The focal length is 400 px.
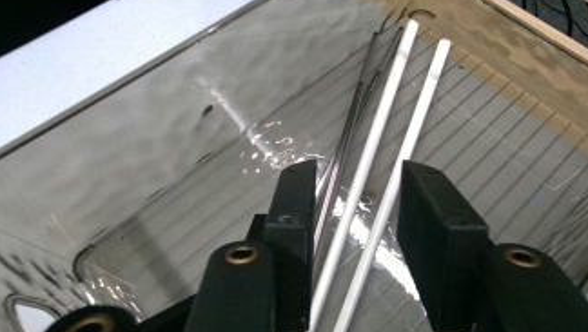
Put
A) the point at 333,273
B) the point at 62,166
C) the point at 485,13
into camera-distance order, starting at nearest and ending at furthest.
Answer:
the point at 62,166 → the point at 333,273 → the point at 485,13

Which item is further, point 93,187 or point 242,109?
point 242,109

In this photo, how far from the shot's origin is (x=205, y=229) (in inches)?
7.78

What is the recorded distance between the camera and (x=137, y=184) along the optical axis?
0.192 metres

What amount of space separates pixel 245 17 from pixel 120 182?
0.092 meters

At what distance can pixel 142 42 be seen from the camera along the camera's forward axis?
0.261m

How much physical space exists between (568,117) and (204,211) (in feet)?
0.677

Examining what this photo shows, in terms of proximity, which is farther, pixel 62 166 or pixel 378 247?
pixel 378 247

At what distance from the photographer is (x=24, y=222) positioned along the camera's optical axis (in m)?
0.159

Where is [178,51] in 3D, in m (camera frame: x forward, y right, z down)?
(0.156, -0.045, -0.045)

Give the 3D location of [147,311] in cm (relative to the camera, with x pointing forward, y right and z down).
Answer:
(18.2, -6.5, 6.5)

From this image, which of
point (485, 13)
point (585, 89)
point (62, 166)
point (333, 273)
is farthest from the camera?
point (485, 13)

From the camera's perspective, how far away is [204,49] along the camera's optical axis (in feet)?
0.538

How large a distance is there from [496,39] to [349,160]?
4.71 inches

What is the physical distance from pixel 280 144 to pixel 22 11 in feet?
0.711

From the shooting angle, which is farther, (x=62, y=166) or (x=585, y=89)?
(x=585, y=89)

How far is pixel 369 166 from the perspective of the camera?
20.4 centimetres

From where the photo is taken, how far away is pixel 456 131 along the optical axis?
212 mm

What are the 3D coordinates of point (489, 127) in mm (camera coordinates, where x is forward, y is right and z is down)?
(212, 108, -21)

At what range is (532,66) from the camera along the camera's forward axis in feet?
0.720

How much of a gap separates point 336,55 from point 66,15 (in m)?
0.205

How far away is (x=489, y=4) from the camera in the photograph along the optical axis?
22.0 cm

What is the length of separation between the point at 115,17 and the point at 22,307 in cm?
20.7
